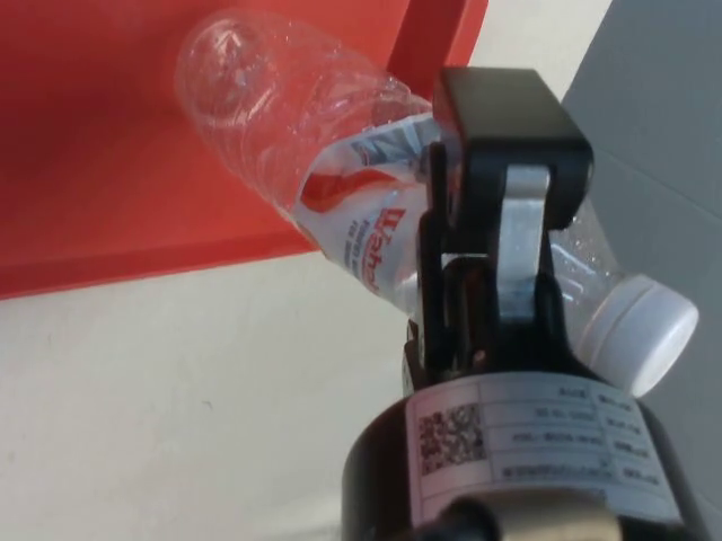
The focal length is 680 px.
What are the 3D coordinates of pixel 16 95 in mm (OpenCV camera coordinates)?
(-133, -72, 265)

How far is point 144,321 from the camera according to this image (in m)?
0.390

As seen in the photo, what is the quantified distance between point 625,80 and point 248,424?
2.612ft

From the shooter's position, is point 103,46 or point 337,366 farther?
point 337,366

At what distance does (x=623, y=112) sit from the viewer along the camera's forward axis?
103.1cm

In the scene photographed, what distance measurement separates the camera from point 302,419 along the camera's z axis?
1.916 feet

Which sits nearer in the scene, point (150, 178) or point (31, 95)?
point (31, 95)

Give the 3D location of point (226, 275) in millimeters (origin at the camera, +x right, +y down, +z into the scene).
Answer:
(-82, -4, 412)

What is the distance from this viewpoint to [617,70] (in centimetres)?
102.7

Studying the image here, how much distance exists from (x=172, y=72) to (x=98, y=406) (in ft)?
0.685

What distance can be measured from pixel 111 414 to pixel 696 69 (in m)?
0.896

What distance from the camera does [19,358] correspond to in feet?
1.144

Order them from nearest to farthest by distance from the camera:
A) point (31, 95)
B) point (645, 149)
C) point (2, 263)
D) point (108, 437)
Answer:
1. point (31, 95)
2. point (2, 263)
3. point (108, 437)
4. point (645, 149)

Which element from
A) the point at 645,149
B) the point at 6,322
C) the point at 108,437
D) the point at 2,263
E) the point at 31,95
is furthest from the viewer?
the point at 645,149

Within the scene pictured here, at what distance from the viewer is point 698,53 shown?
94.9cm

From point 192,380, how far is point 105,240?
146 millimetres

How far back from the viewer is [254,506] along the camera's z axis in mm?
620

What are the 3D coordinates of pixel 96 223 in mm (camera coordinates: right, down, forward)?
(-125, -28, 324)

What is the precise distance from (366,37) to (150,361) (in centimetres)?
22.5

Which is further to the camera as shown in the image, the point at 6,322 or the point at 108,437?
the point at 108,437

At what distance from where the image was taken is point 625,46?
1.014 m

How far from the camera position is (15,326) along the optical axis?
0.335m

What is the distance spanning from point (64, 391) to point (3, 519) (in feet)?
0.327
